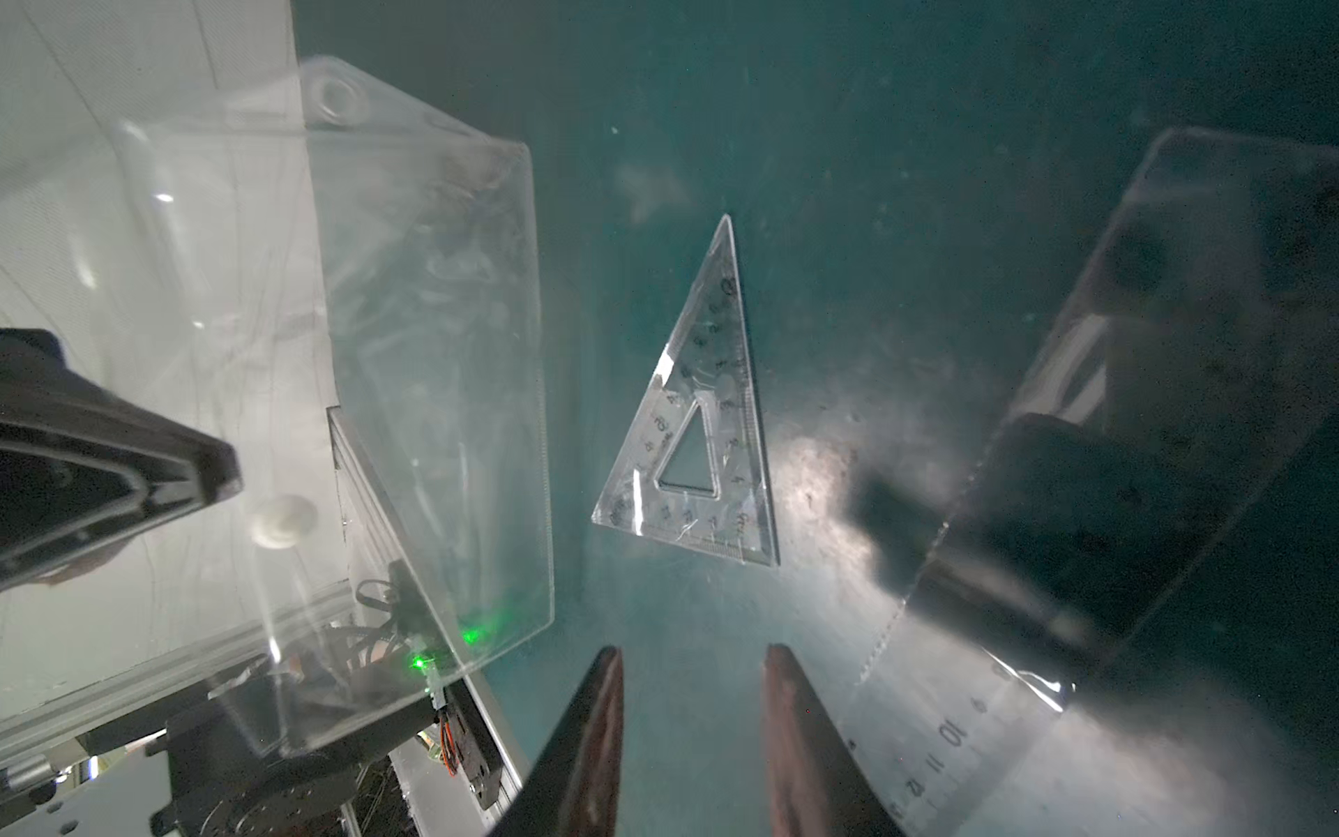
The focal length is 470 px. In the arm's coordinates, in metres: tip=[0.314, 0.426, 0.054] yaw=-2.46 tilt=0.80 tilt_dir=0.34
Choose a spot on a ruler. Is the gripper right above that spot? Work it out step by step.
Ruler: pixel (713, 518)
Going straight down, the gripper lands at: (791, 591)
Gap right in the picture ≈ -0.027 m
Gap up in the picture ≈ 0.011 m
Picture right, in the arm's axes = (cos(yaw), sin(yaw)) = (cos(-2.46), sin(-2.46)) = (-0.777, -0.630)
Picture up, in the arm's axes = (-sin(yaw), cos(yaw)) = (0.630, -0.777)
Move = gap right × picture right + gap up × picture up = -0.027 × (-0.777, -0.630) + 0.011 × (0.630, -0.777) = (0.028, 0.008) m
Target = tip + move = (0.314, 0.426) + (0.028, 0.008) = (0.342, 0.434) m
Distance to move = √(0.028² + 0.008²) = 0.029 m
Lined up (within 0.02 m)? 0.029 ≥ 0.02, so no
